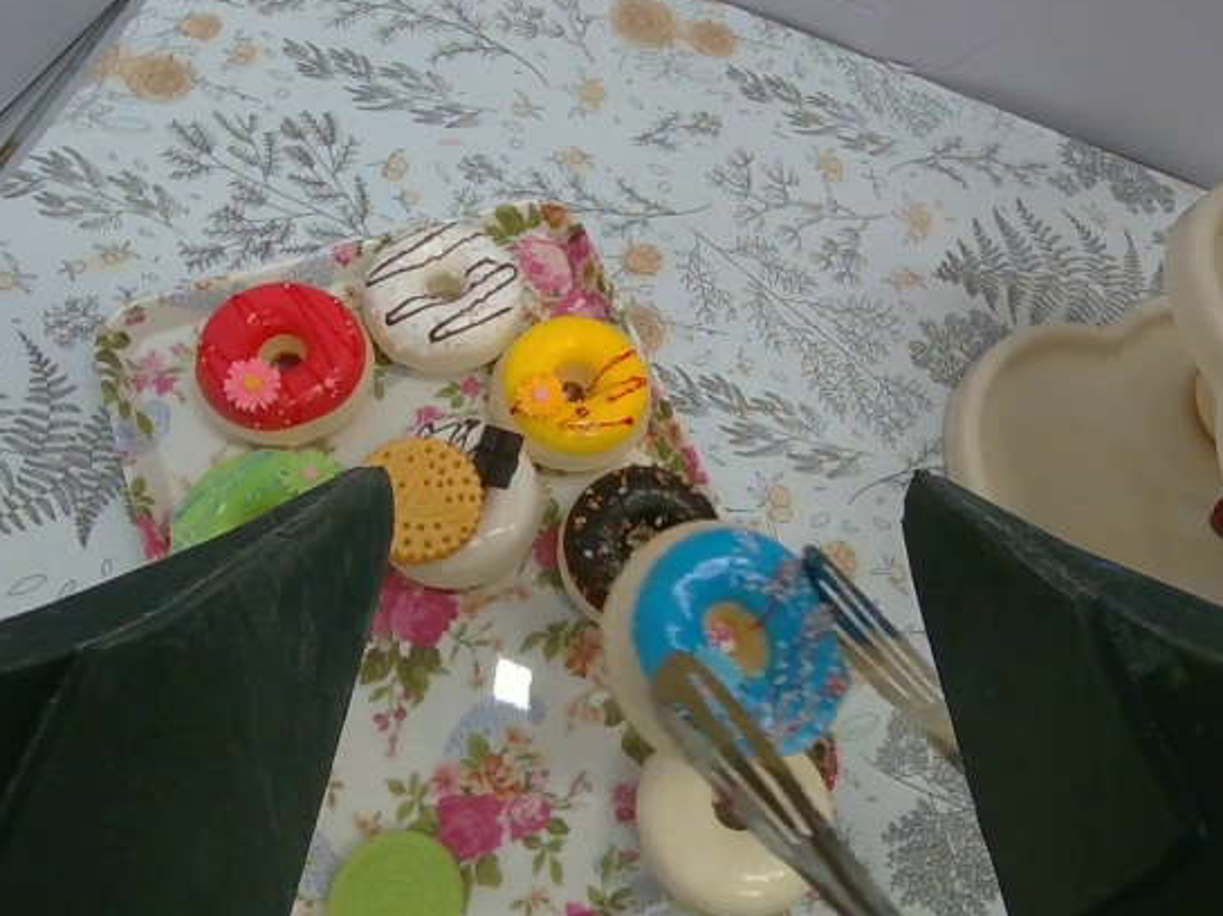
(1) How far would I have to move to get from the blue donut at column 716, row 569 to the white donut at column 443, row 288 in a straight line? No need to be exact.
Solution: 19 centimetres
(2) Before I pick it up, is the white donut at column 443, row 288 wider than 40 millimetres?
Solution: yes
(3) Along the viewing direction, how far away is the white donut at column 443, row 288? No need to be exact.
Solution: 37 centimetres
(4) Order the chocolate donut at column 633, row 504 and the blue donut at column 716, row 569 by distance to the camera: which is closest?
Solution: the blue donut
